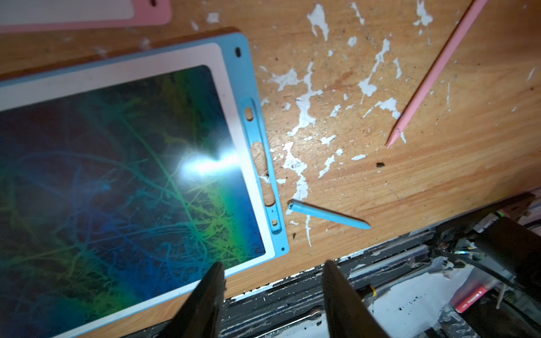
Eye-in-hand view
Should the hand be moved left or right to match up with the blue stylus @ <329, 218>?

right

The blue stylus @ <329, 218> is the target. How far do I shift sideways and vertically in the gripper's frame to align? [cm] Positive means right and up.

6.0, -5.0

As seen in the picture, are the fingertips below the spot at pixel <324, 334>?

no

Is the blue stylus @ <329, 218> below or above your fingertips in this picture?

above

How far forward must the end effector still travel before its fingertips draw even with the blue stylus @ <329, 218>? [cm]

9.1

